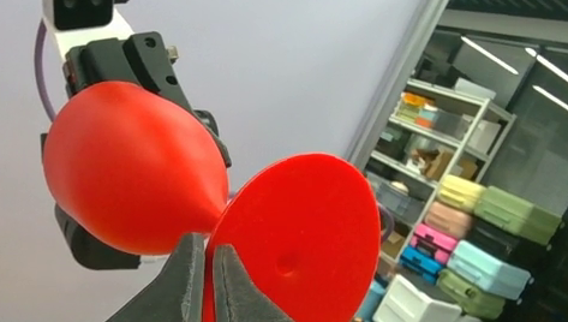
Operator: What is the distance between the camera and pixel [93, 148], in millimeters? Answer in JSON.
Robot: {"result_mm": 231}
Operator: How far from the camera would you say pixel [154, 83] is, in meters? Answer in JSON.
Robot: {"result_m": 0.318}
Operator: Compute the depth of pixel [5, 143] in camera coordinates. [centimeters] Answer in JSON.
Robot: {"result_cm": 68.8}
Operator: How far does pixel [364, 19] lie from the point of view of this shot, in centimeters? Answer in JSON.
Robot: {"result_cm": 90.4}
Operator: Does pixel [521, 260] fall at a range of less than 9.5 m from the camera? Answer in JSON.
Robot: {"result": true}
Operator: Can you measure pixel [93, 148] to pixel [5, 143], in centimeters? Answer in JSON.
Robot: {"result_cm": 55.1}
